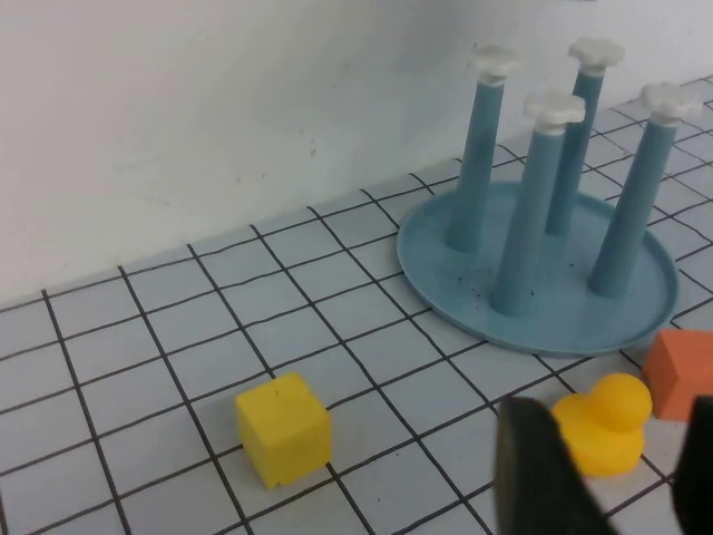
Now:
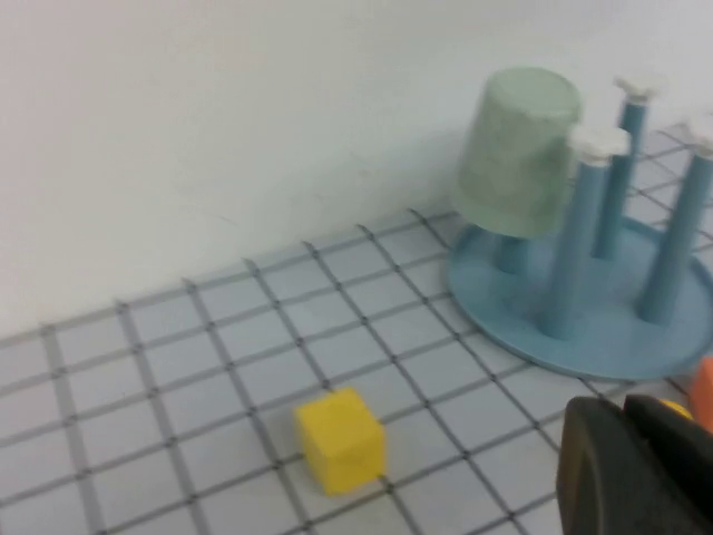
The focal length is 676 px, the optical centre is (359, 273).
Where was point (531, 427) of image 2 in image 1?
[485, 406]
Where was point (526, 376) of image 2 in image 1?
[479, 354]
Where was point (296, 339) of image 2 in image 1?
[241, 324]
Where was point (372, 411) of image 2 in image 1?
[317, 396]
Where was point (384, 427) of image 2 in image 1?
[330, 412]
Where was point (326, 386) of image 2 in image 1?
[271, 372]
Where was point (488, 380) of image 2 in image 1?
[441, 360]
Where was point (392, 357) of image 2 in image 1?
[342, 340]
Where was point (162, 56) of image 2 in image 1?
[83, 19]
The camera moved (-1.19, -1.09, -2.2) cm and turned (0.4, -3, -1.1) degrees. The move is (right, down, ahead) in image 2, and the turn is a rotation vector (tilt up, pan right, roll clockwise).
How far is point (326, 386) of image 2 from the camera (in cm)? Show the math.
Match in image 1: (271, 372)
Lens distortion: small
Without the rotation = (271, 372) rotated by (-0.4, 3, 1.1) degrees = (305, 375)
Disparity in x = 305 - 326 = -21 px
Pixels from centre = 305 - 359 = -54 px
Depth = (focal length * move right - pixels from centre * move ahead) / disparity = (676 * (-1.19) - (-54) * (-2.2)) / (-21) = (-804.44 - 118.8) / (-21) = -923.24 / (-21) = 44.0 cm
